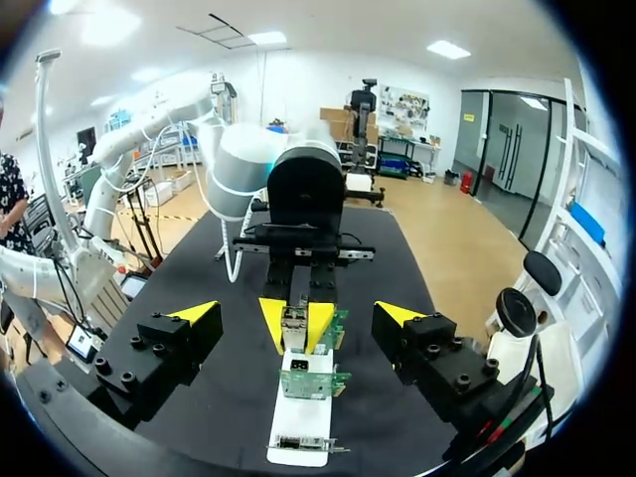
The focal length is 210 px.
Input: Which of the two, the surface at column 443, row 79 or the surface at column 383, row 283, is further from the camera?
Output: In terms of distance to the camera, between the surface at column 443, row 79 and the surface at column 383, row 283 the larger belongs to the surface at column 443, row 79.
Input: Where along the depth axis is the surface at column 305, row 261, counting from the camera? Roughly is fine.
Output: The distance from the camera to the surface at column 305, row 261 is 20 centimeters.
Input: Compute the depth of the surface at column 227, row 401 in camera coordinates. Roughly is fine.
Output: The surface at column 227, row 401 is at a depth of 22 centimeters.
Input: how far between the surface at column 227, row 401 and the surface at column 243, row 99
Roughly is fine.
Output: Straight-line distance, the surface at column 227, row 401 to the surface at column 243, row 99: 445 centimeters.
Input: Between the surface at column 366, row 82 and the surface at column 243, row 99, what's closest to the camera?
Output: Between the surface at column 366, row 82 and the surface at column 243, row 99, the lens is nearest to the surface at column 366, row 82.
